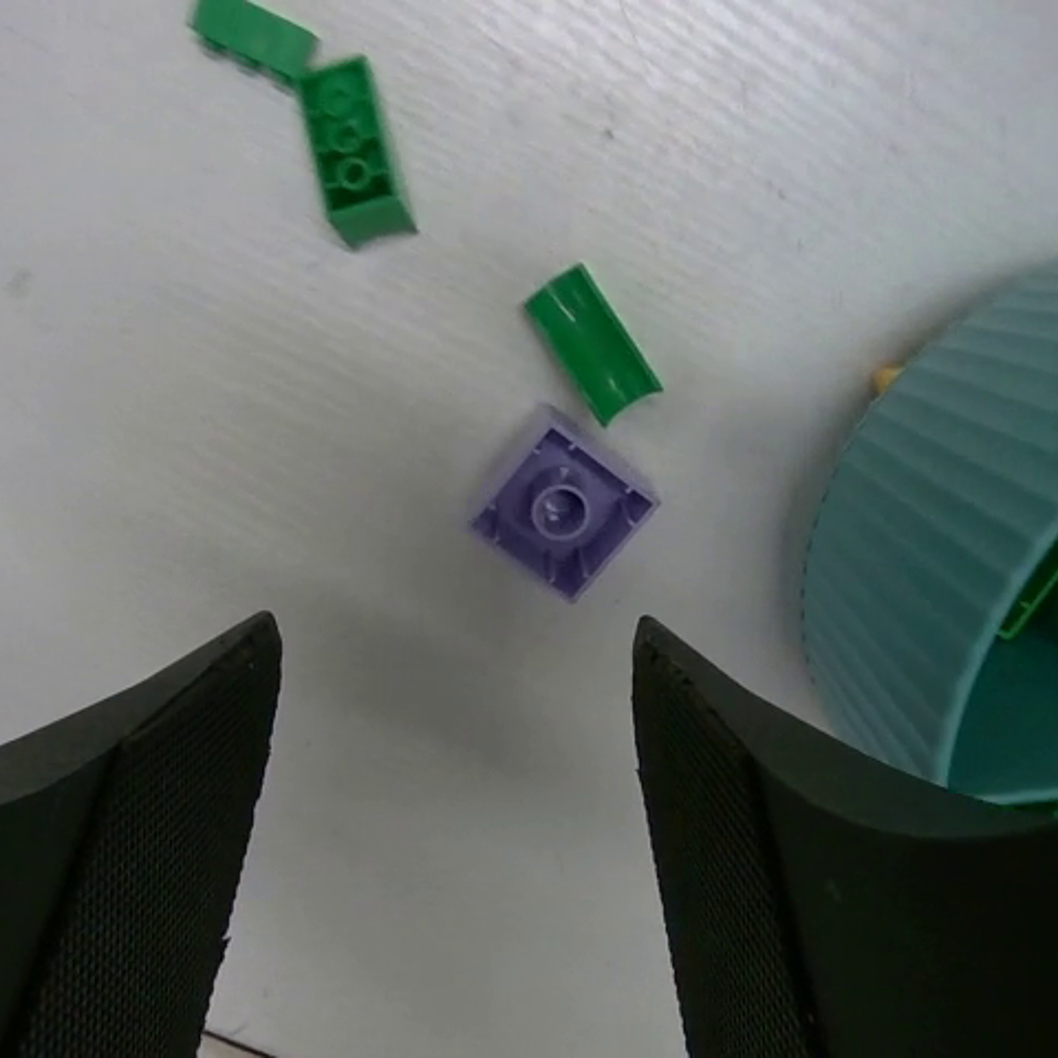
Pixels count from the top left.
- Locate the purple lego at 560,508 first; is the green brick at 353,159 on its left or right side in the image?
- Left.
- Answer down or up: on screen, which way is the purple lego at 560,508 from the green brick at 353,159?
- Down.
- Is the width of the purple lego at 560,508 under 4.9cm? Reply YES or NO.
- YES.
